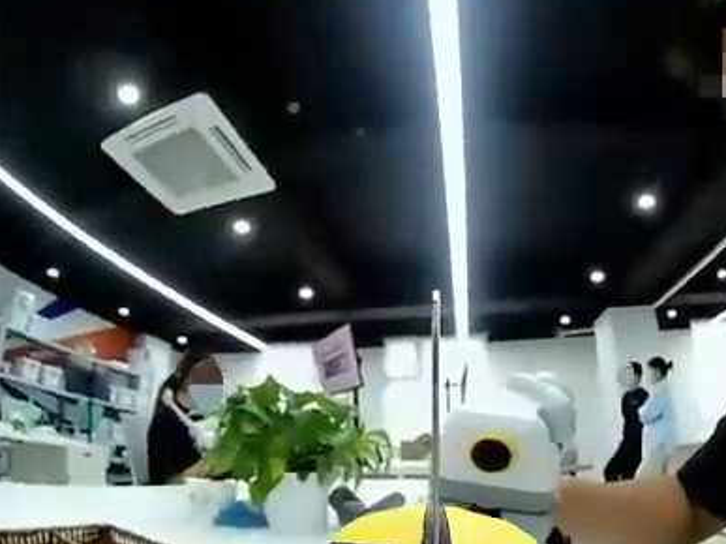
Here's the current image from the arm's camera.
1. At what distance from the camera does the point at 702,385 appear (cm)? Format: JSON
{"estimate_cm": 329}
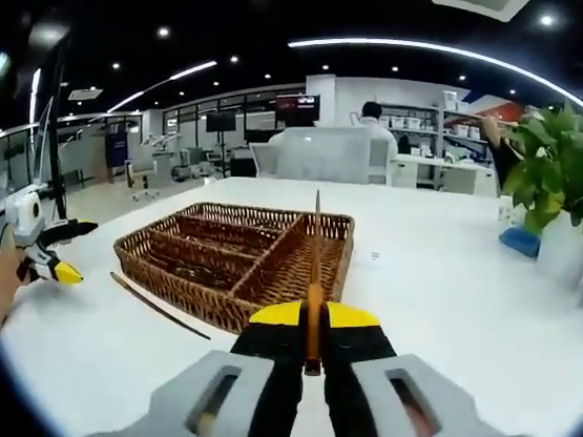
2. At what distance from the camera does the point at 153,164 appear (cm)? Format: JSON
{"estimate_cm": 382}
